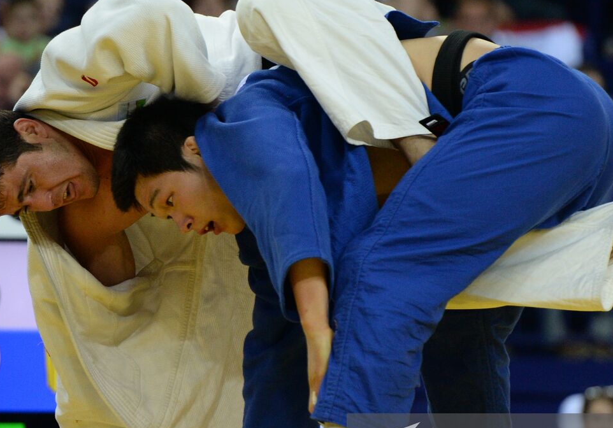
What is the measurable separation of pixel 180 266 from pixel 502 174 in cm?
127

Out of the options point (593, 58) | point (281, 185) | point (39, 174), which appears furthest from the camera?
point (593, 58)

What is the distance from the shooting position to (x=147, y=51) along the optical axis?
3.81 m

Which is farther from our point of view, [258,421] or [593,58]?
[593,58]

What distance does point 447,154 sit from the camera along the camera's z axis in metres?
3.57

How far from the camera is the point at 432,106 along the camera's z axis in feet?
12.6

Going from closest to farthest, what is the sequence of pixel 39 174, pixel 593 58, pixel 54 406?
pixel 39 174 → pixel 54 406 → pixel 593 58

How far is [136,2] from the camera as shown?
3.82 meters

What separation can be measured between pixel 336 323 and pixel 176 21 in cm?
69

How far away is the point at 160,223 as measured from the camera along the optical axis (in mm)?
4673

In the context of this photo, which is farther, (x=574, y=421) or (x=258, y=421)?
(x=574, y=421)

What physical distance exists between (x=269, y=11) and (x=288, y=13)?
33 millimetres

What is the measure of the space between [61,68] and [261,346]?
24.0 inches

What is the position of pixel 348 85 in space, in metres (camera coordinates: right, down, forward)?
(0.07, -0.21, 3.69)

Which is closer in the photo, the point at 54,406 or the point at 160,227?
the point at 160,227

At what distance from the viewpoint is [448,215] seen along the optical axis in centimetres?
350

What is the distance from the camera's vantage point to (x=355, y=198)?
3.67 m

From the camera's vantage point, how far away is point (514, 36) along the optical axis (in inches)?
450

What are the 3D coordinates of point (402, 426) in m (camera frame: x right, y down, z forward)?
(0.14, 0.31, 3.40)

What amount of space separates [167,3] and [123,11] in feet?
0.25

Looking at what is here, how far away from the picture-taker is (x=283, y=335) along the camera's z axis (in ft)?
13.3

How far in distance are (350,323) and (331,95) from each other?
0.45 metres

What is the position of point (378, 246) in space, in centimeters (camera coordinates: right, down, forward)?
(11, 5, 346)
